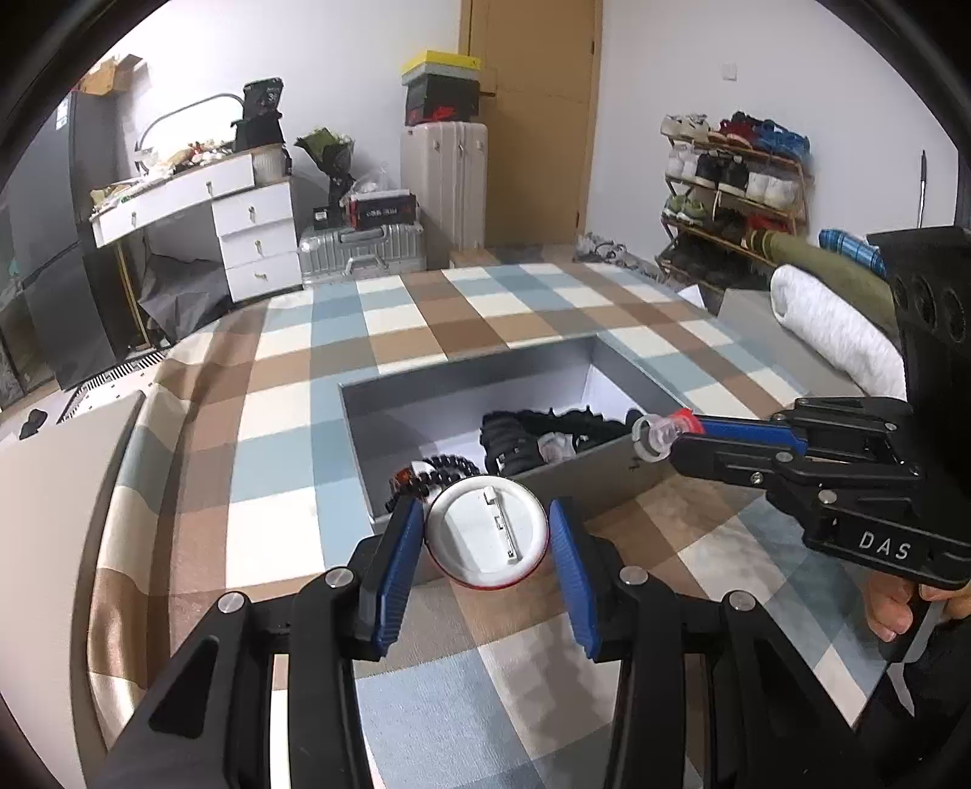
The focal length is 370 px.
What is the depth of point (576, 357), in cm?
25.9
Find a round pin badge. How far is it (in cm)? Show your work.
Pixel: (485, 531)
Endpoints: (452, 485), (523, 579)
Size in pixels = √((523 - 452)² + (579 - 485)²) = 118 px
True size ≈ 4.0 cm
Depth = focal length × true size / size in pixels = 370 × 4.0 / 118 = 12.5 cm
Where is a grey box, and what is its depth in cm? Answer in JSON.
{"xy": [612, 474], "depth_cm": 18.6}
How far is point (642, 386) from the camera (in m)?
0.226
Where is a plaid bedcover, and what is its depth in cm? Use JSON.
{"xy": [291, 425], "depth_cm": 26.0}
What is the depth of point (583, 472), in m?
0.172
